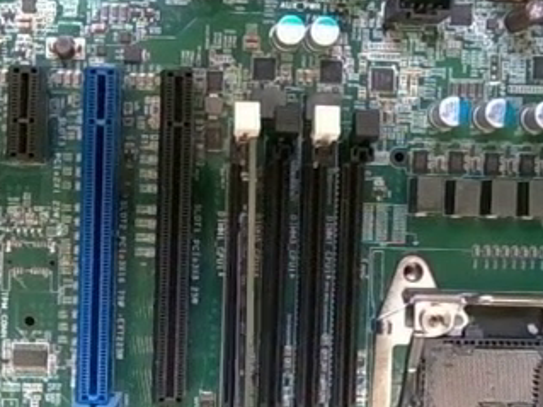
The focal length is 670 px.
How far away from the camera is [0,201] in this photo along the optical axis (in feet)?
0.587

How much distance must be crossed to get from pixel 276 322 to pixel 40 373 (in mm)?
68

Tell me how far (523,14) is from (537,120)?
29mm

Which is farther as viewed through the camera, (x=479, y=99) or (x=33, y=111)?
(x=479, y=99)

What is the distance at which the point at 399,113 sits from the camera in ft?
0.637

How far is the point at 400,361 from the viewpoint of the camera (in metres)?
0.192

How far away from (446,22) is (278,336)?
0.327 ft

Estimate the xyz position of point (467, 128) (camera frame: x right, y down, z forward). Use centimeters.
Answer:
(5.4, -2.1, 19.7)

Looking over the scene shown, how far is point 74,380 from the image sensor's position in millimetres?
181

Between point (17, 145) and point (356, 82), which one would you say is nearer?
point (17, 145)

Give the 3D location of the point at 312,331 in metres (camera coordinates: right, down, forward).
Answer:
(0.011, 0.036, 0.187)

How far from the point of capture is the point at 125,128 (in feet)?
0.604

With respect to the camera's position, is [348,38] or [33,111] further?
[348,38]

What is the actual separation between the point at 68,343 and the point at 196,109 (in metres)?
0.074

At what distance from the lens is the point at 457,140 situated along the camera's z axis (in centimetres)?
19.6

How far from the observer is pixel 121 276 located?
7.21 inches

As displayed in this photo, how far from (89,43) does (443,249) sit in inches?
4.51

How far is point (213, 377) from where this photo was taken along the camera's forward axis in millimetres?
186

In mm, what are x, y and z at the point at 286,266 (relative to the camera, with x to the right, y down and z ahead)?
(4, 18, 187)

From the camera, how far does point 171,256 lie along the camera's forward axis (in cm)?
17.9

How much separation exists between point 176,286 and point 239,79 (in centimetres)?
6.0
